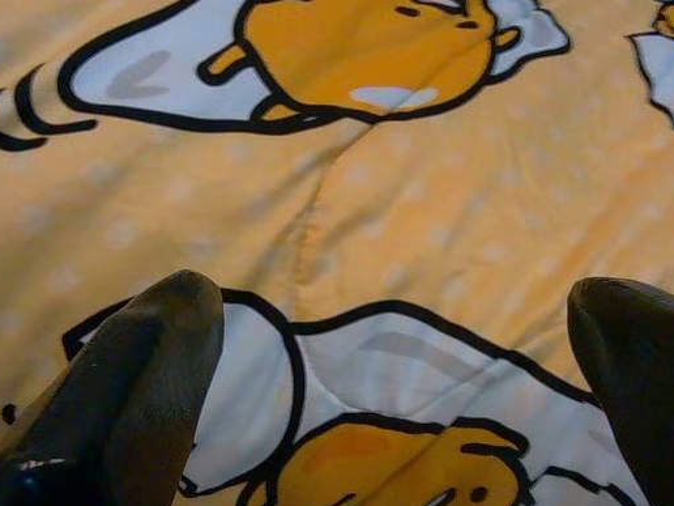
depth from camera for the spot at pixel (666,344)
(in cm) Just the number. 7.3
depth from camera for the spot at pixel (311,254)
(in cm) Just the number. 21.5
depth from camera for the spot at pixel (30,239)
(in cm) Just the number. 19.0
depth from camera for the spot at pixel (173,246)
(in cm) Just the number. 19.5
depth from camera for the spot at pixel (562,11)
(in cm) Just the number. 33.7
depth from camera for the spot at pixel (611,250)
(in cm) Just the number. 25.7
